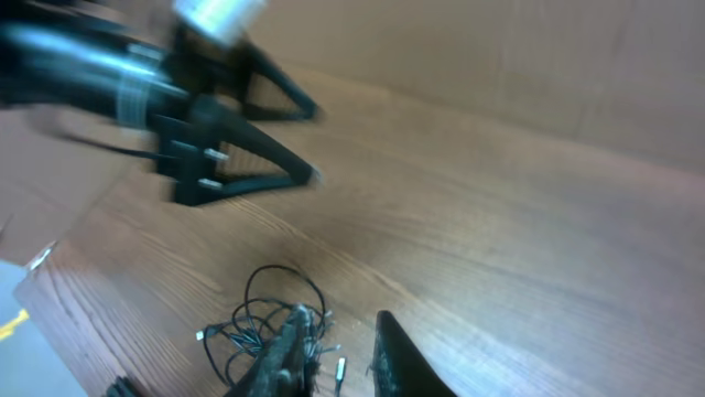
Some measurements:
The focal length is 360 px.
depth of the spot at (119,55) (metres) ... 0.215
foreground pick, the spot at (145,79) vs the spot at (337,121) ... spot at (145,79)
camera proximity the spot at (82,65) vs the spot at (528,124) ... spot at (82,65)
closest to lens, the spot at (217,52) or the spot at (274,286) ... spot at (217,52)
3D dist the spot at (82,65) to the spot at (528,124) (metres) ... 0.666
